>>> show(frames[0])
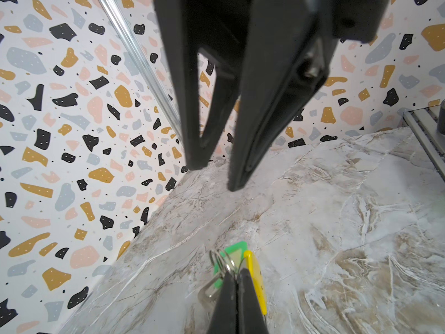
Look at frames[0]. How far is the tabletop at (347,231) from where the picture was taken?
Relative to the camera, the tabletop at (347,231) sits at a depth of 30.4 centimeters.

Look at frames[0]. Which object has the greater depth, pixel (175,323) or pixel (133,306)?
Of pixel (175,323) and pixel (133,306), the more remote from the camera is pixel (133,306).

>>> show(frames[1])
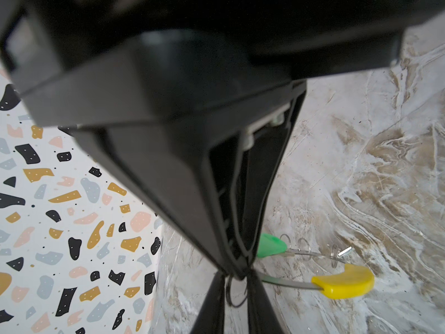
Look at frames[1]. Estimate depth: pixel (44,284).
Seen from the camera, pixel (44,284) lies at a depth of 42.3 centimeters.

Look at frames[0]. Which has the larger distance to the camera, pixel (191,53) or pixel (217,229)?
Looking at pixel (191,53) and pixel (217,229), the one further back is pixel (217,229).

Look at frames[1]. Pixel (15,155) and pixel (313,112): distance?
The distance from pixel (15,155) to pixel (313,112) is 62.1 centimeters.

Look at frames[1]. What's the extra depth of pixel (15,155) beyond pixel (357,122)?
Subtracting the depth of pixel (357,122) from that of pixel (15,155) gives 16.0 centimeters.

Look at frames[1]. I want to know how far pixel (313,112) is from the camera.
The camera is separated from pixel (313,112) by 32.8 centimeters.

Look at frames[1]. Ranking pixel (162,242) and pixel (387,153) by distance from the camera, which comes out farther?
Comparing how far pixel (162,242) and pixel (387,153) are from the camera, the farther is pixel (162,242).

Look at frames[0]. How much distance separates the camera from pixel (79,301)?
The camera sees pixel (79,301) at a depth of 48.0 centimeters.

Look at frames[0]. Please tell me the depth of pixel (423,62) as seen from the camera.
The distance between the lens and pixel (423,62) is 41.4 centimeters.

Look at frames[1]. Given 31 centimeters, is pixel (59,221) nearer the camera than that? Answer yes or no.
no

